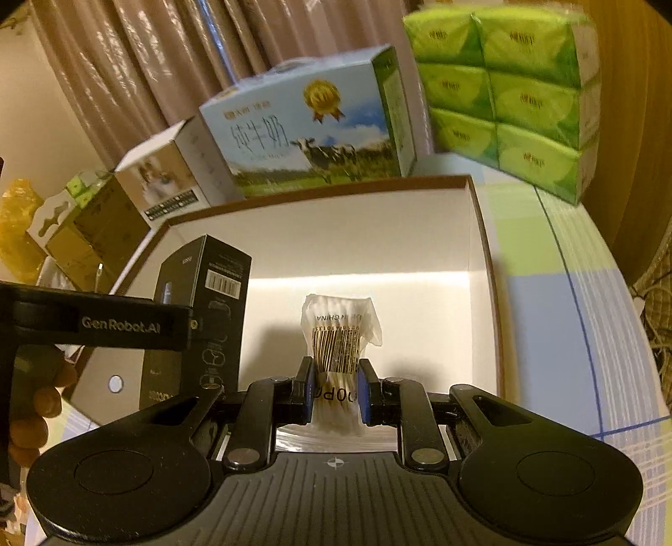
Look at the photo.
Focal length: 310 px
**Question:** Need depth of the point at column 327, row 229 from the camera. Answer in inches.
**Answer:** 11.7 in

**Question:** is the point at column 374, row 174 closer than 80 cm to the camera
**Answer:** yep

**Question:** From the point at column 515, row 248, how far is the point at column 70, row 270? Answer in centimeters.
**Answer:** 135.0 cm

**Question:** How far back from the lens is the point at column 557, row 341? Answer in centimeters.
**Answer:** 22.5 cm

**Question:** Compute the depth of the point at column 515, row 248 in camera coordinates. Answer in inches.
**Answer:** 11.9 in

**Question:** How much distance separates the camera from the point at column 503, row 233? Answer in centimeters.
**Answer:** 32.3 cm

